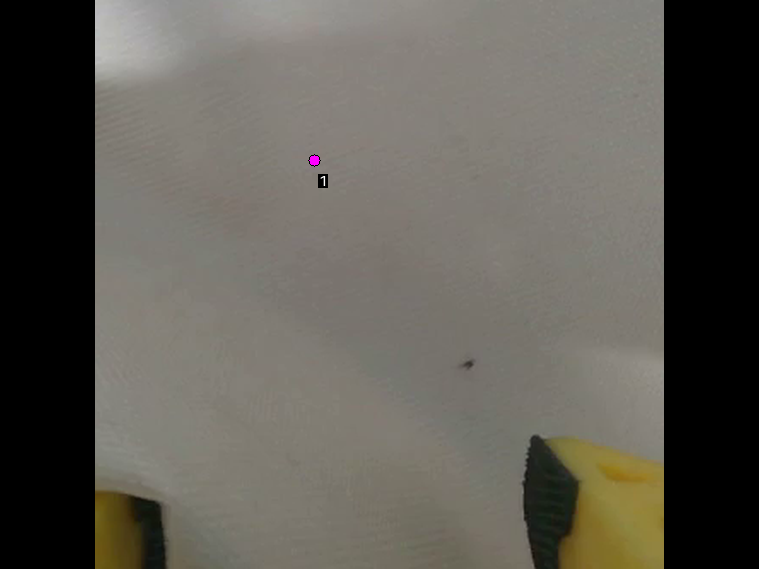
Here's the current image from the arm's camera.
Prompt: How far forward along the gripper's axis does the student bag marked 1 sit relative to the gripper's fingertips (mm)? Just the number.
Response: 32

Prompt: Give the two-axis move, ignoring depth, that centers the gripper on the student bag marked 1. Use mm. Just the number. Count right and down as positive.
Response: [-6, -34]

